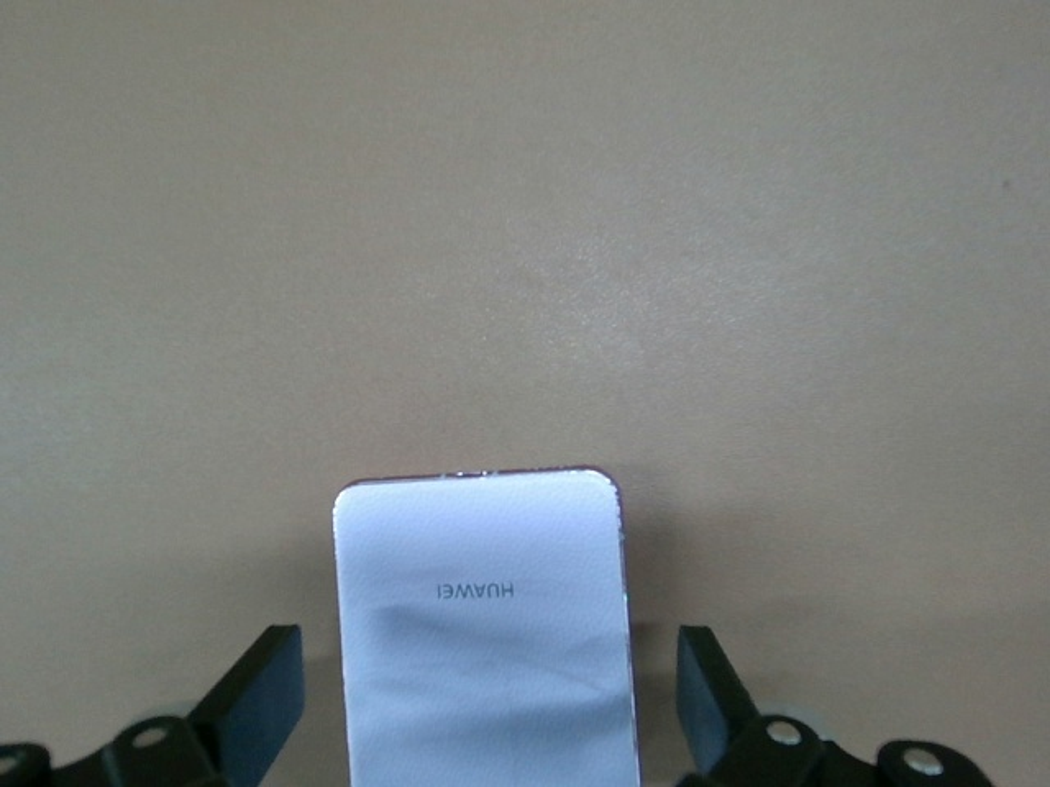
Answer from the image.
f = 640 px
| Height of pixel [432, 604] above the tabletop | 1.5 centimetres |
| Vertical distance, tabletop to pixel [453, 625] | 1.5 centimetres |
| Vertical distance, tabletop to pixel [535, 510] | 1.5 centimetres |
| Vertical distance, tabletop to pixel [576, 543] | 1.5 centimetres |
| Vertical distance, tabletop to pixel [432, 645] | 1.5 centimetres |
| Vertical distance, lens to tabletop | 17.1 centimetres |
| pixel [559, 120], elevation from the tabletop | 0.0 centimetres |
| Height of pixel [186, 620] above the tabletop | 0.0 centimetres |
